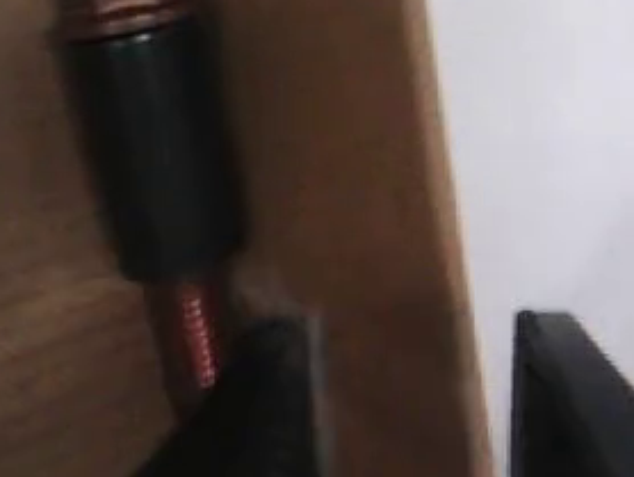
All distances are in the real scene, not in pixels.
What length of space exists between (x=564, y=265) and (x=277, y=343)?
0.13m

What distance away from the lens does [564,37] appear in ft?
0.74

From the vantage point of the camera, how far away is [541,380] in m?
0.10

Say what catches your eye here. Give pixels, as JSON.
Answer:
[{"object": "assembled bolt-and-sleeve", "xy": [149, 147]}]

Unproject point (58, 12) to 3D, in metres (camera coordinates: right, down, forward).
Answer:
(-0.036, -0.032, 0.159)

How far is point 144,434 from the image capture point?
0.18 metres

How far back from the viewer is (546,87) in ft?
0.73

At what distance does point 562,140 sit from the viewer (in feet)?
0.75

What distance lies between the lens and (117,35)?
5.99 inches

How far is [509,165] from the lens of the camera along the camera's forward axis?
0.718ft

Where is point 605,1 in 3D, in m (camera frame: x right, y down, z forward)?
(0.061, -0.050, 0.232)

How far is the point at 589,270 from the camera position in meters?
0.24
